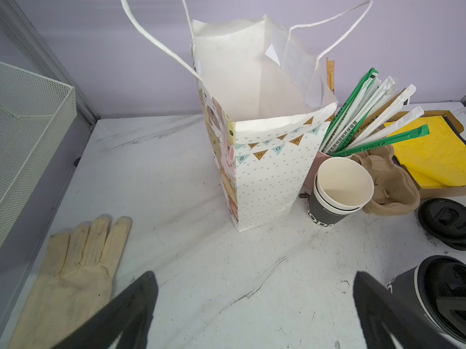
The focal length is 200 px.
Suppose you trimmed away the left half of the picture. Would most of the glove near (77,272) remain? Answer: No.
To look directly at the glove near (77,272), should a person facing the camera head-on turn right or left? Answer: Right.
